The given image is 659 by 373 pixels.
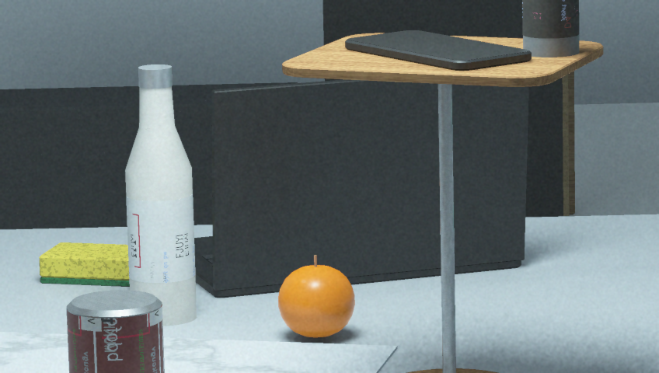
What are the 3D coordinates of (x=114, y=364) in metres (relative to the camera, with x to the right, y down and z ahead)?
(-0.164, 0.136, 2.249)

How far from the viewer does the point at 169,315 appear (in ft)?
8.687

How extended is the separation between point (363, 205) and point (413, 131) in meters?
0.084

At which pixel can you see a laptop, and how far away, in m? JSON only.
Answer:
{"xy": [360, 183], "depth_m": 2.758}

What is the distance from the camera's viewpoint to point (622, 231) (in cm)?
298.3

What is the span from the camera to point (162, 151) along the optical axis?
2625 millimetres

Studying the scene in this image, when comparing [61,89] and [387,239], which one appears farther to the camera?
[61,89]

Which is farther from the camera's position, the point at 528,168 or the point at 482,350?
the point at 528,168

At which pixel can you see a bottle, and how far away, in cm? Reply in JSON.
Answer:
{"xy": [161, 203], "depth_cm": 262.6}

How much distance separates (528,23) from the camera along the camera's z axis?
2314 millimetres

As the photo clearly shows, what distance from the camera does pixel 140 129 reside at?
2636mm

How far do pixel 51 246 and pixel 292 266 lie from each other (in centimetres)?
32.9

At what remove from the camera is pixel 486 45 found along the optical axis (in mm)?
2323

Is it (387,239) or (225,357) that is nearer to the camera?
(225,357)

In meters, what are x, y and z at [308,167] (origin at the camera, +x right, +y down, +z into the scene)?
(-0.019, -0.018, 2.737)

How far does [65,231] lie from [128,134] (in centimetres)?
138.6

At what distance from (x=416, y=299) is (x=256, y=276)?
6.00 inches

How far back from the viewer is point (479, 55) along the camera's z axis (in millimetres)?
2275

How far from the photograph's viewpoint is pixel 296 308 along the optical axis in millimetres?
2559
